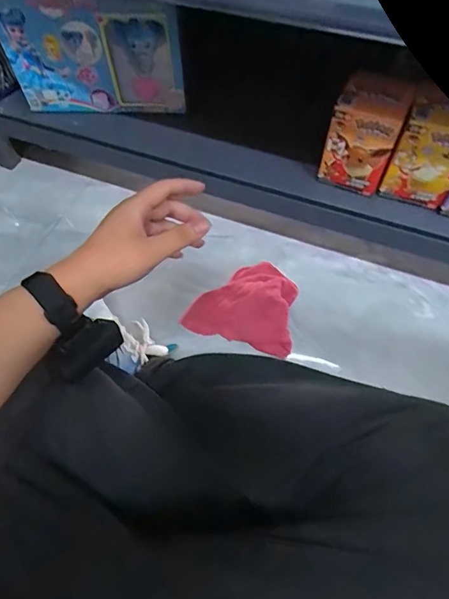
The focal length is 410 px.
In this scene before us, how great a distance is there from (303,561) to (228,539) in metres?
0.064

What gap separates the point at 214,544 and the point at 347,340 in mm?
346

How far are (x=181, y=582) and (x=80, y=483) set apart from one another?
121 mm

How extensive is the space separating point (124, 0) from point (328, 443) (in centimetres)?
63.8

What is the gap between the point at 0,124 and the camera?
70.7 cm

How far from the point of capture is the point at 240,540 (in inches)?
14.05

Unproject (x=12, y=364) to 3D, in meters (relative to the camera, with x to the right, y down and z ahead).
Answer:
(-0.181, 0.055, 0.347)

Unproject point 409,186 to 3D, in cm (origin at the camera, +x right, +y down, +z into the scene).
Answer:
(24.8, -15.0, 56.4)

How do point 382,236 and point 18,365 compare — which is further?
point 382,236

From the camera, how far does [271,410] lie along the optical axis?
1.371 ft

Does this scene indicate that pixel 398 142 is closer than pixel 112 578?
No

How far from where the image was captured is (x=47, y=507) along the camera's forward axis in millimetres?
356

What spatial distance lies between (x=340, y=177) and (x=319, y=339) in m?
0.230

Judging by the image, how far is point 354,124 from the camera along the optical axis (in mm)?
515

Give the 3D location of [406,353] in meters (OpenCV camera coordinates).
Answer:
(0.260, 0.077, 0.602)

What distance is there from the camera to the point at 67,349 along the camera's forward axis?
0.364 meters

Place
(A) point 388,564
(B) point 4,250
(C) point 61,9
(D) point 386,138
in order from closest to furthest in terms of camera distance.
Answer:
(A) point 388,564 → (D) point 386,138 → (C) point 61,9 → (B) point 4,250

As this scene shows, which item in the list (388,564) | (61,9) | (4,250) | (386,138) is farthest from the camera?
(4,250)

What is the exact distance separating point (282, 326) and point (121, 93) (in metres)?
0.465

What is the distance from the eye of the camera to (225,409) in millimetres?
433

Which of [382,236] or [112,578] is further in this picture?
[382,236]

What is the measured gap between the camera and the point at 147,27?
618mm

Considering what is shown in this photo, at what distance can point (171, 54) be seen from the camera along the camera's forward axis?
0.635m
